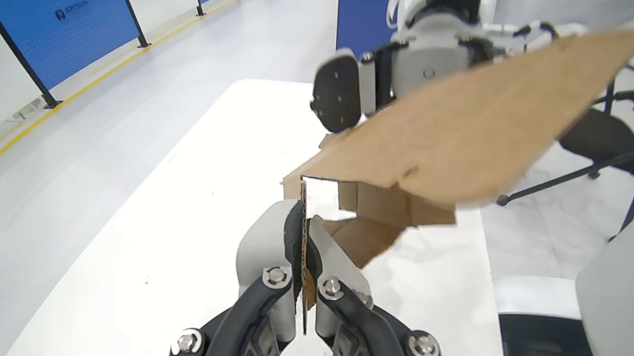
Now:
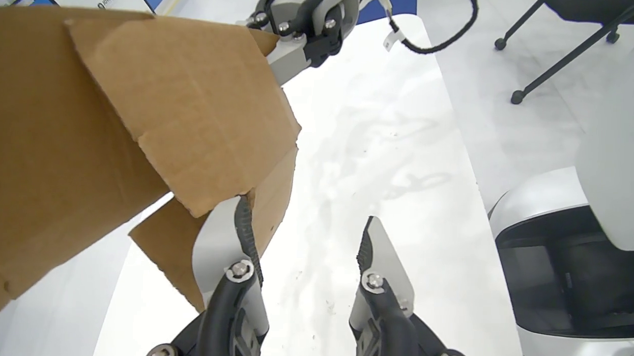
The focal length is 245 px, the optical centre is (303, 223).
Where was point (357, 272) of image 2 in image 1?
hidden
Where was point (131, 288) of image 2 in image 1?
[93, 271]
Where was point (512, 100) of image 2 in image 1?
[498, 202]
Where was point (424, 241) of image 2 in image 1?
[435, 317]
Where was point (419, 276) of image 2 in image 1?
hidden
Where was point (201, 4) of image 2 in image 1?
[247, 17]
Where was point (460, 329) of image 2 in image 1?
out of view
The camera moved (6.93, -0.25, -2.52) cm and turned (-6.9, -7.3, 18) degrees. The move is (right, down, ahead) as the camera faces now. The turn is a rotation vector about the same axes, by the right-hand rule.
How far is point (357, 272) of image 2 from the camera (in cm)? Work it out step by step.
Same point in image 1: hidden, so can't triangulate
Depth by eye ≈ 31.3 cm
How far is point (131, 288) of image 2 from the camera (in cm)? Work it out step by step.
Same point in image 1: (93, 271)
Lens distortion: too large to triangulate
Depth by eye ≈ 41.9 cm
